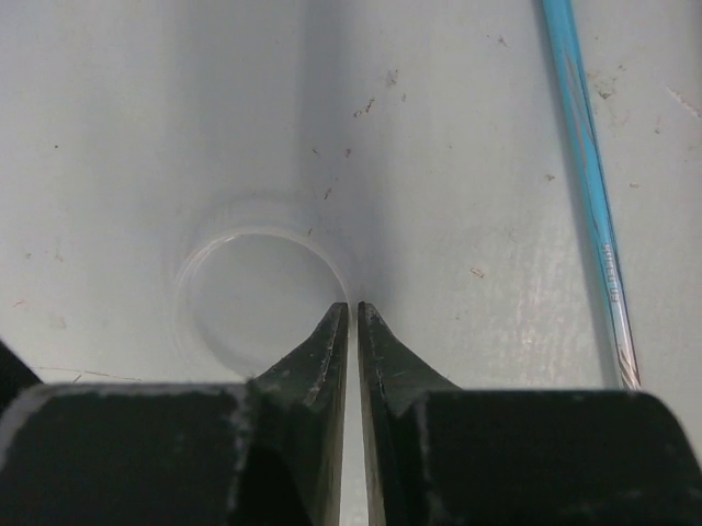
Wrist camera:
* **point column 529, row 459 depth (from camera):** 1.2 inches
* **nearer of point column 204, row 426 and point column 591, row 30:** point column 204, row 426
* **the blue racket shaft at column 587, row 197 depth (from camera):** 5.4 inches
* **distance camera to point column 358, row 343:** 5.9 inches
* **line length the blue racket shaft at column 587, row 197 to point column 204, row 426:** 5.5 inches
* **point column 176, row 262 distance from lens:** 6.2 inches
* **distance from camera to point column 527, row 350:** 5.9 inches
* **point column 529, row 330 z distance from camera:** 5.8 inches
